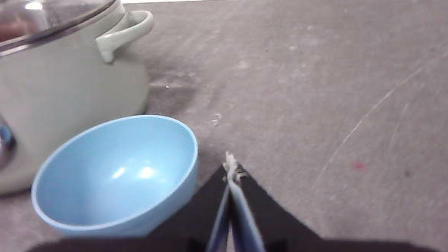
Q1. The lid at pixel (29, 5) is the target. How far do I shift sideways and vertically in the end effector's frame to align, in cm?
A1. 24.5 left, 3.6 up

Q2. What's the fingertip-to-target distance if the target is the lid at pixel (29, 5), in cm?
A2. 40.4

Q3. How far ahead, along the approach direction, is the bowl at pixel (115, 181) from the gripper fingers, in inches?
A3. 5.5

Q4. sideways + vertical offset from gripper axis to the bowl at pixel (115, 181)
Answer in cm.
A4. 10.1 left, 9.7 down

